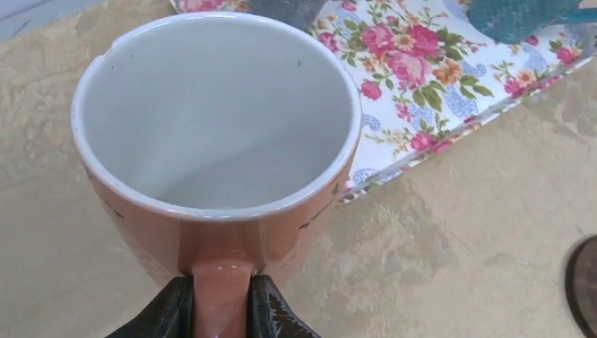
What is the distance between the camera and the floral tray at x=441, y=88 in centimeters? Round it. approximately 38 centimetres
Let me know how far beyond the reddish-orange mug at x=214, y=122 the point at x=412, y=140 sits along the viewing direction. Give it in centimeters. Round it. approximately 17 centimetres
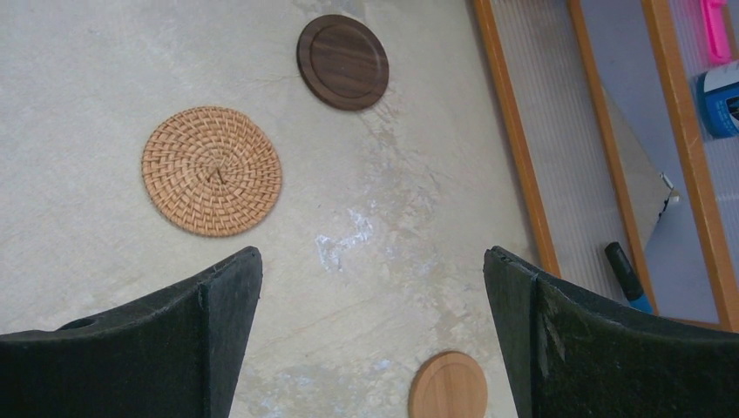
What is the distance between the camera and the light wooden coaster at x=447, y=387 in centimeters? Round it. approximately 36 centimetres
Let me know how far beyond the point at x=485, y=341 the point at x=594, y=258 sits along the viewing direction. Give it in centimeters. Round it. approximately 9 centimetres
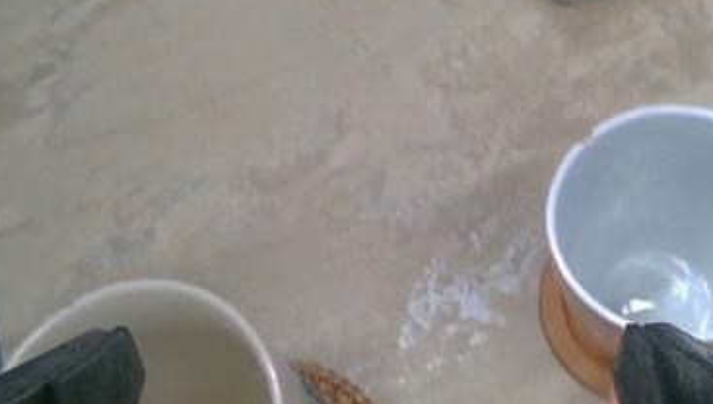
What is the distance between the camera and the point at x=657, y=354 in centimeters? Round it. approximately 13 centimetres
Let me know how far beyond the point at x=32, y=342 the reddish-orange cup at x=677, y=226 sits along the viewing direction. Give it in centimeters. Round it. approximately 7 centimetres
